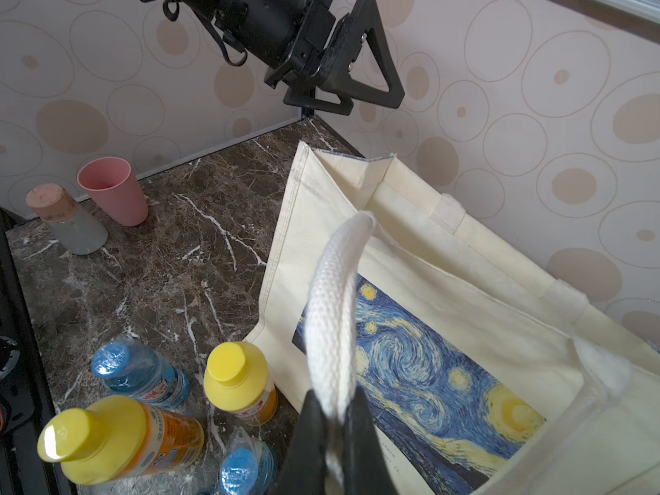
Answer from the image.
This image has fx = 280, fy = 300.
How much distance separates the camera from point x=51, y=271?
19.0in.
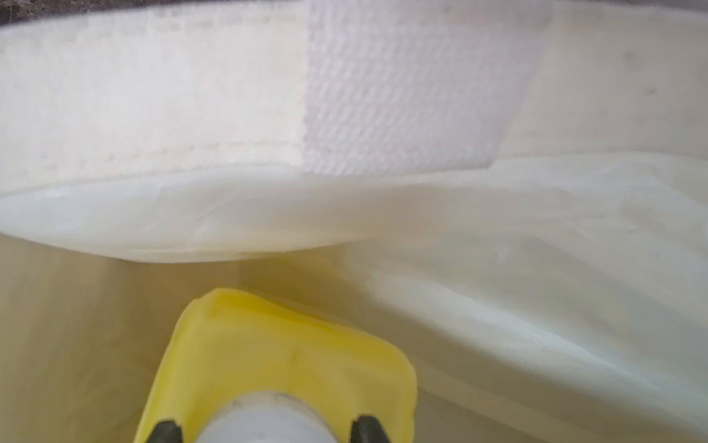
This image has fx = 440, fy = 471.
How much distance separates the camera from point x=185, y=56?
2.5in.
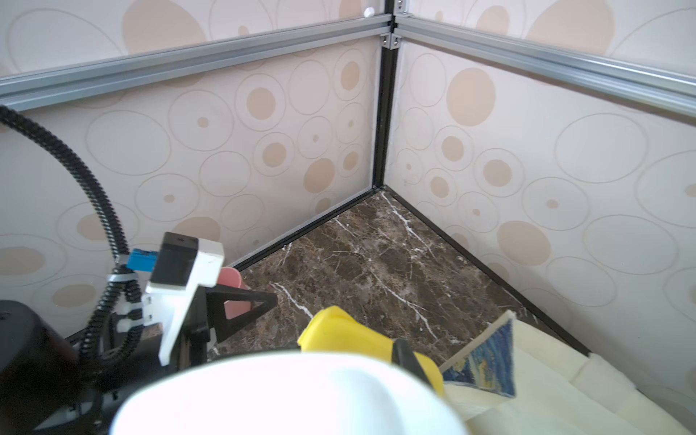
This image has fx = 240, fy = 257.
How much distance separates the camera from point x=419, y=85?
22.7in.
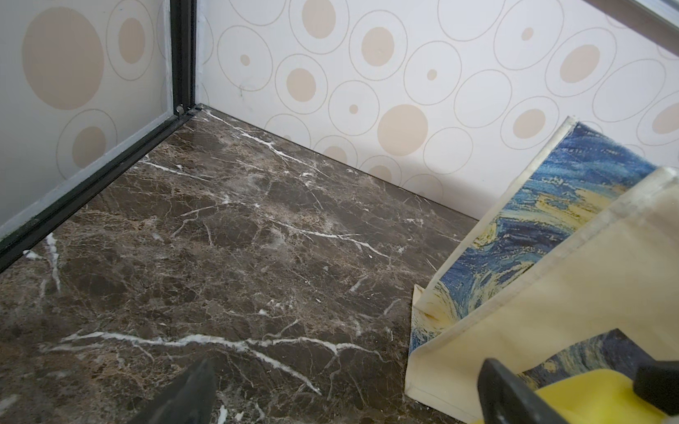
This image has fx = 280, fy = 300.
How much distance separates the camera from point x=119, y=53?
15.7in.
